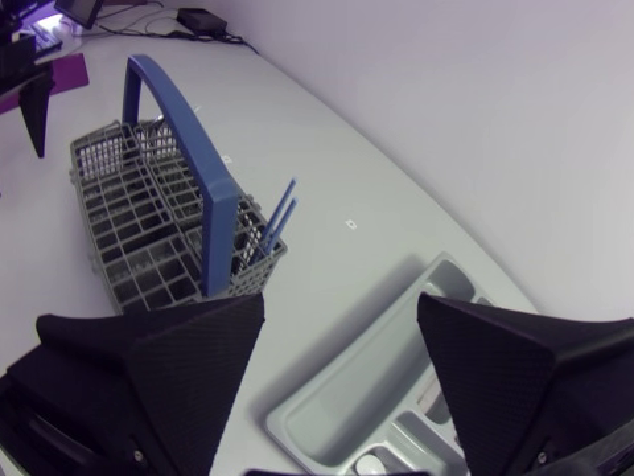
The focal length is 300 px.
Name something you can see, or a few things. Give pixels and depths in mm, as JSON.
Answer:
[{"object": "basket", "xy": [160, 225], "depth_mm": 215}]

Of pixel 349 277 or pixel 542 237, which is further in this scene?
pixel 542 237

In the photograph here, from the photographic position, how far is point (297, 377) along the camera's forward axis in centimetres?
30.1

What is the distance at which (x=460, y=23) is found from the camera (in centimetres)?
44.1

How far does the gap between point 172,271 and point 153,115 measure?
0.424 metres

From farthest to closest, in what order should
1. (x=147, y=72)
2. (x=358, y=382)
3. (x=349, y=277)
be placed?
1. (x=349, y=277)
2. (x=358, y=382)
3. (x=147, y=72)

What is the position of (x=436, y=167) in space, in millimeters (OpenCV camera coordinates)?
(265, -157, 620)

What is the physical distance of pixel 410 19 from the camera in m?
0.506

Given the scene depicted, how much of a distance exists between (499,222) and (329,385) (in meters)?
0.500

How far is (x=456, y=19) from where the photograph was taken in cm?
44.2

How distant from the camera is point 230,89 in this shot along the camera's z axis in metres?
0.627

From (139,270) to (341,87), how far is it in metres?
0.681

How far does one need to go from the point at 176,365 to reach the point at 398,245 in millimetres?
471

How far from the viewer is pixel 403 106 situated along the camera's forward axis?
0.613m

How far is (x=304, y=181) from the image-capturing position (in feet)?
1.672

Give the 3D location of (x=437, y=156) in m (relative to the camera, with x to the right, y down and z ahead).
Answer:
(0.265, -0.179, 0.608)

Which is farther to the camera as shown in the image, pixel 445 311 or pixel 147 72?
pixel 147 72

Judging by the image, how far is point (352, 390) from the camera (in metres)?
0.309
